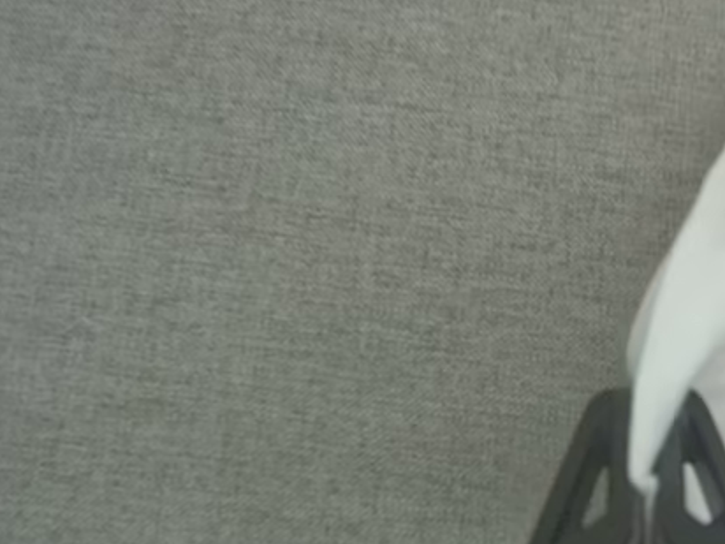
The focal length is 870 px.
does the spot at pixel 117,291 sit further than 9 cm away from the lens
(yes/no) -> yes
